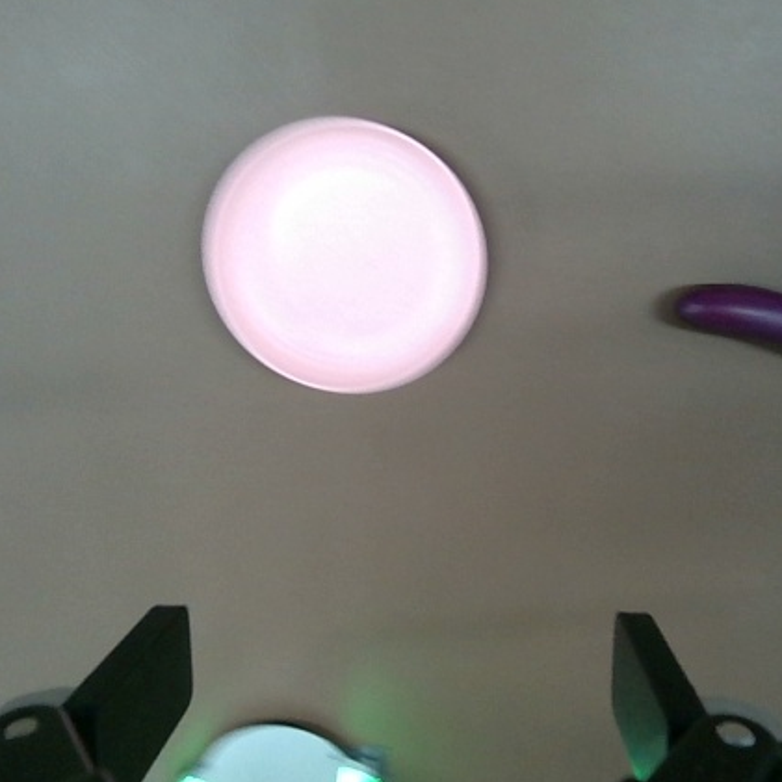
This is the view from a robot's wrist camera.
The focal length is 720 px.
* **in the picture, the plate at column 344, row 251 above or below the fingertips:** above
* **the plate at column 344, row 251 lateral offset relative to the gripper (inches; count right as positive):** -2.6
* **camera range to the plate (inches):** 21.1
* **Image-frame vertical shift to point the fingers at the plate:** up
